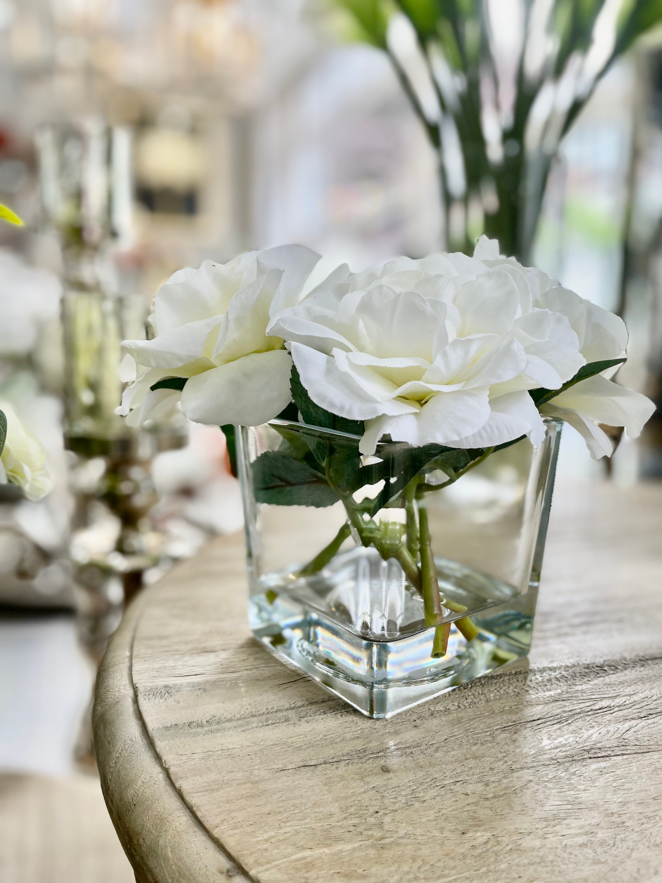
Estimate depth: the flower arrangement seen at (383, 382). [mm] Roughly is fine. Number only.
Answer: 442
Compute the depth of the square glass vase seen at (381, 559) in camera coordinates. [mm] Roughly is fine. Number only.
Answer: 501
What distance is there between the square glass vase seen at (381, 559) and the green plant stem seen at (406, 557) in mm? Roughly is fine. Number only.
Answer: 12
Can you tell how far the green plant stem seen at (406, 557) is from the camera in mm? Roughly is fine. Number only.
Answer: 496
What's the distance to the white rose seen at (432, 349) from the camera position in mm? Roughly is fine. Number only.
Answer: 439
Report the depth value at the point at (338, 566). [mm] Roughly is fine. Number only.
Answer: 567
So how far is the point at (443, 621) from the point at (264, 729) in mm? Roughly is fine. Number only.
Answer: 90
